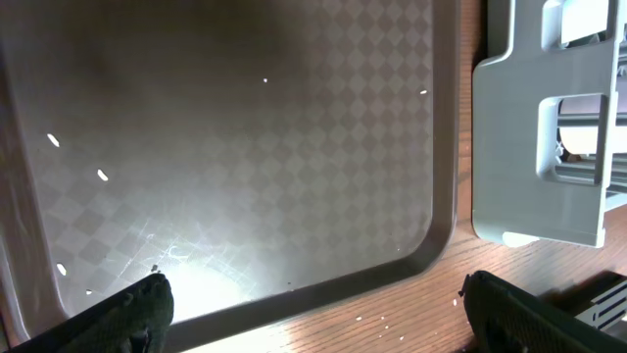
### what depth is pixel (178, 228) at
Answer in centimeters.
19.5cm or so.

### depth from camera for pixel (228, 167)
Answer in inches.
About 8.0in.

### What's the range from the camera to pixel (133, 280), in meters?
About 0.188m from the camera.

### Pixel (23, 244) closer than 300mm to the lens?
yes

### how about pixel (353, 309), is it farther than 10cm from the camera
yes

